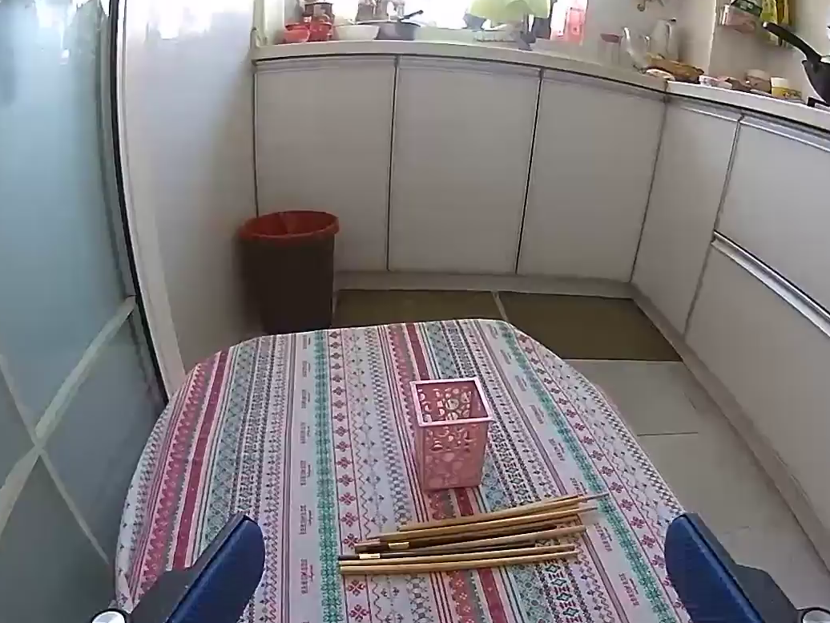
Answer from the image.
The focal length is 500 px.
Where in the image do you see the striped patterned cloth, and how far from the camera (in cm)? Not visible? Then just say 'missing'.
<306, 501>, 51 cm
